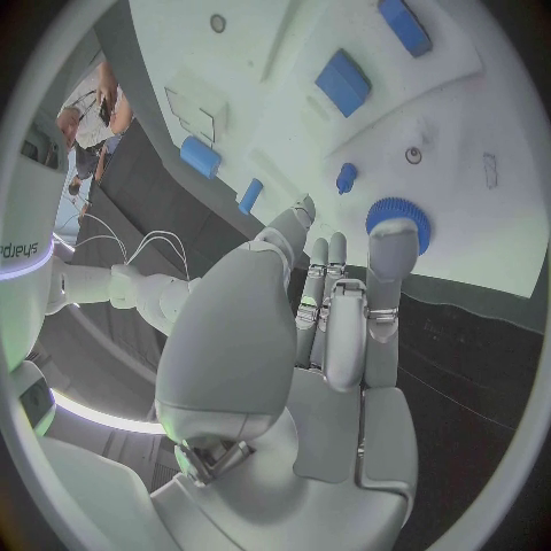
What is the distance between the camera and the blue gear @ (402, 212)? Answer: 3.6 inches
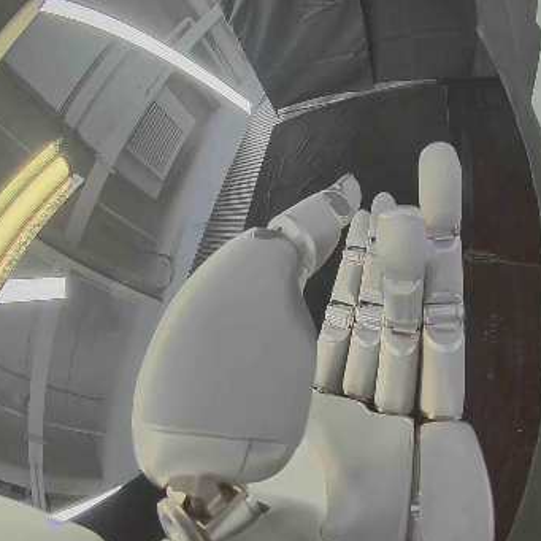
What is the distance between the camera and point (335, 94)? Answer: 40.6 inches
